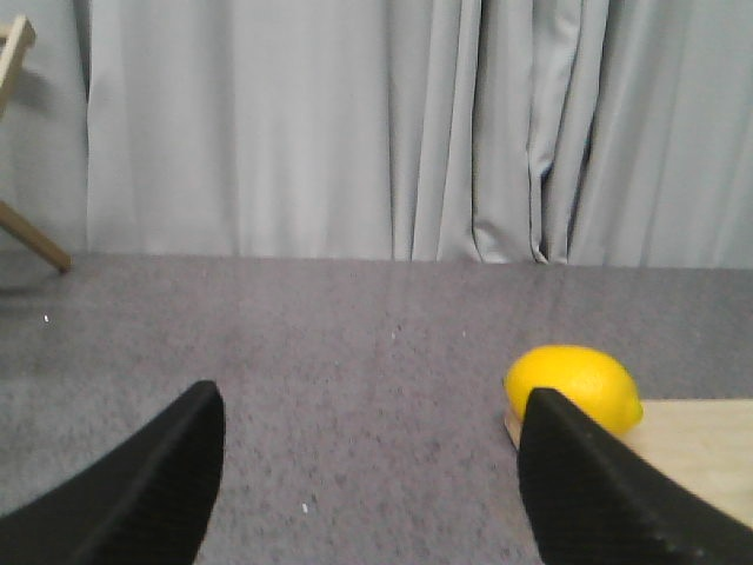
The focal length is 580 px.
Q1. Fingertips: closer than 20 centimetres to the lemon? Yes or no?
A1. no

